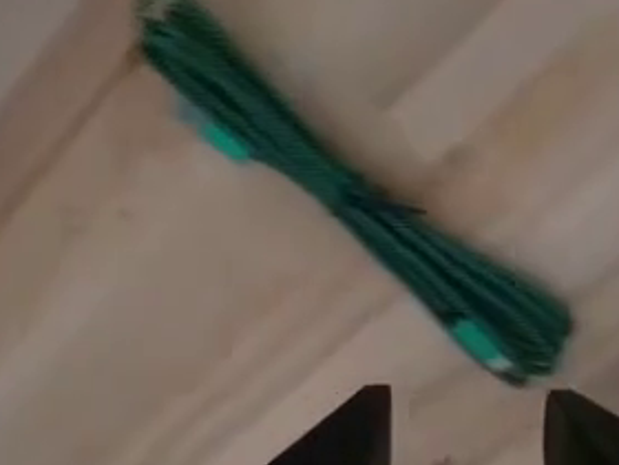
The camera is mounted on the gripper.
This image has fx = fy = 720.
Ranking the point at column 467, row 87 and the point at column 208, row 397 by depth, the farther comes out as the point at column 208, row 397.
Between the point at column 469, row 443 and the point at column 337, row 461, the object deeper in the scene is the point at column 469, row 443.
The depth at the point at column 299, row 153 is 22.7 centimeters.
Along the camera's viewing axis, the point at column 423, row 78 is 22.1 centimeters out.
The depth of the point at column 441, row 362 is 24.8 centimeters.
As the crow flies, the point at column 299, row 153 to the point at column 423, row 78 is 4.4 centimeters.
